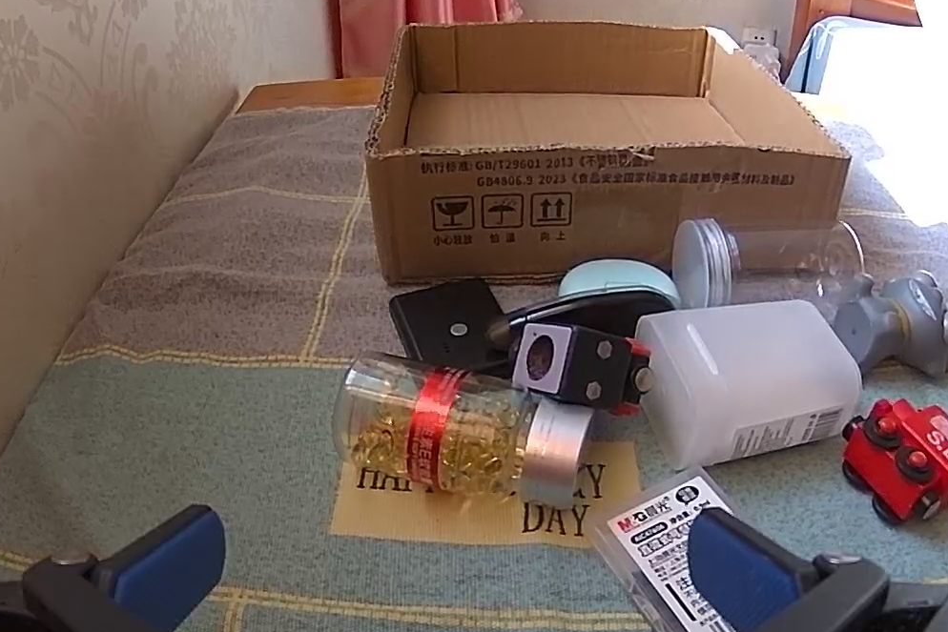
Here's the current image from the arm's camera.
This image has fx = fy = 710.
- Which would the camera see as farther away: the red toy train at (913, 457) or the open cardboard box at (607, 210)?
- the open cardboard box
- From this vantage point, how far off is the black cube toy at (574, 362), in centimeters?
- 25 cm
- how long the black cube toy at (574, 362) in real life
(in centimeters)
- 5 cm
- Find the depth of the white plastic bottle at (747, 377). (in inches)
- 10 in
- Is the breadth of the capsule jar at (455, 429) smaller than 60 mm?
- yep
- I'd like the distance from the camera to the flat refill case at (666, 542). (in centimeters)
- 24 cm
